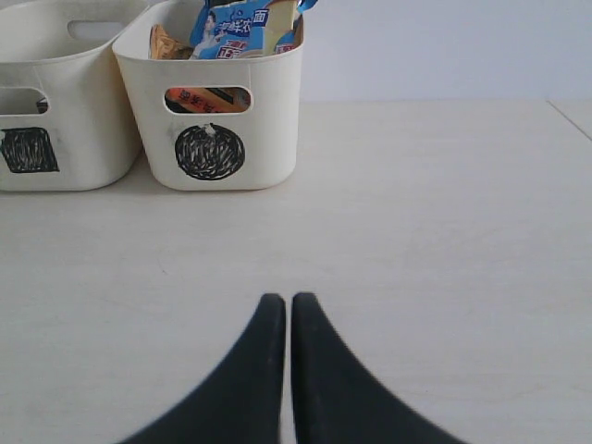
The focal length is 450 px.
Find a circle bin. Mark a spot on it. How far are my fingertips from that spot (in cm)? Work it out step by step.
Where the fingertips would meet: at (292, 324), depth ≈ 12.0 cm
Circle bin: at (255, 159), depth ≈ 44.9 cm
Ahead = object depth - fingertip depth = 44.9 - 12.0 = 32.9 cm
Right of the fingertips ≈ -3.8 cm
Down from the fingertips ≈ -7.5 cm
Distance = √(ahead² + right² + down²) = √(32.9² + (-3.8)² + (-7.5)²) = 34.0 cm
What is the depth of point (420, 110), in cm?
63.1
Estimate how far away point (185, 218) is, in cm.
44.0
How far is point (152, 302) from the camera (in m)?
0.354
